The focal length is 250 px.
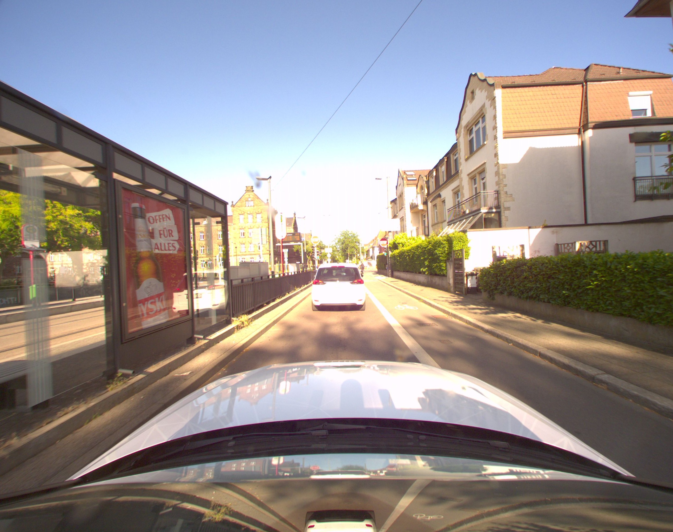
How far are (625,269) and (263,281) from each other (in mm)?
8023

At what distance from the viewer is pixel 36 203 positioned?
216cm

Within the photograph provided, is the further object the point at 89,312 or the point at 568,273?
the point at 89,312

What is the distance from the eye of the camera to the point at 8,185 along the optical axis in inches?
131

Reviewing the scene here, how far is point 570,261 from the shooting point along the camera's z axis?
5081mm

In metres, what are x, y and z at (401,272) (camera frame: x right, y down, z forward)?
(5.11, 0.67, 21.43)

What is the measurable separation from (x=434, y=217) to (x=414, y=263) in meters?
11.7

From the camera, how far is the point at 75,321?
856 cm

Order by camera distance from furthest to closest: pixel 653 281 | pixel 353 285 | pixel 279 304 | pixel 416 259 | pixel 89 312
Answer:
1. pixel 416 259
2. pixel 89 312
3. pixel 279 304
4. pixel 353 285
5. pixel 653 281

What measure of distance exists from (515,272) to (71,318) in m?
14.8

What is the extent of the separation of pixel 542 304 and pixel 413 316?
3.11 m

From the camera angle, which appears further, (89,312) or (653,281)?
(89,312)

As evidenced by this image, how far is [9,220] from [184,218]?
85.3 ft

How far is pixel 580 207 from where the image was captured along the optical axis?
14.6 m

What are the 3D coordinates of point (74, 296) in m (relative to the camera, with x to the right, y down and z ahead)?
(-13.76, 1.60, 13.00)

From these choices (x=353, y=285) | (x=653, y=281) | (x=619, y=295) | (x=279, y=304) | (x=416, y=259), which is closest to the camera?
(x=653, y=281)

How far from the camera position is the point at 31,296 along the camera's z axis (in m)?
2.07

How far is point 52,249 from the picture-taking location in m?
2.25

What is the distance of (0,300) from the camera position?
1018cm

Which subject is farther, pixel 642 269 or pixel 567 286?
pixel 567 286

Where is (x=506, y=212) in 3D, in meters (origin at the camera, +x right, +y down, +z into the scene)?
(9.64, -2.99, 14.65)

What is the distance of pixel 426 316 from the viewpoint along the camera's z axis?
7413 millimetres

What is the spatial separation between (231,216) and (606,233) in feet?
237
